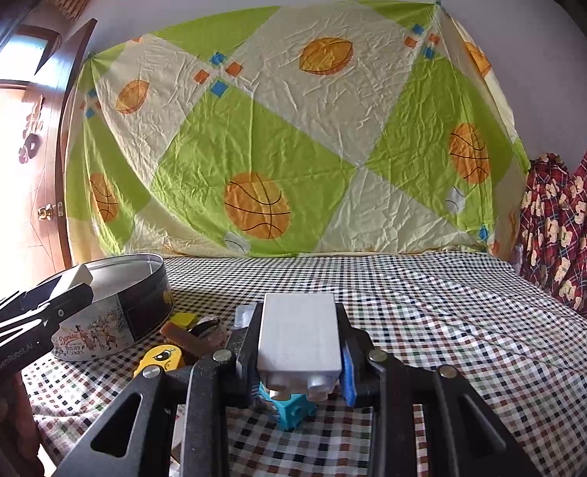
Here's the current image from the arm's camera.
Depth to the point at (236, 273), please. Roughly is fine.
48 centimeters
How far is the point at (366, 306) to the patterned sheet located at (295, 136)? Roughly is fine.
39 centimeters
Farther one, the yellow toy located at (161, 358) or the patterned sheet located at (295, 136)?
the patterned sheet
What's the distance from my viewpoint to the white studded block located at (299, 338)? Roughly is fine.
8 centimeters
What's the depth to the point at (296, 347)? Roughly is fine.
8 centimeters
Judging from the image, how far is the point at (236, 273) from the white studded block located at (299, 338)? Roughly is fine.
42 centimeters
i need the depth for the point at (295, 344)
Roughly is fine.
8 centimeters
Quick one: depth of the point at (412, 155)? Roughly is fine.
48 centimeters
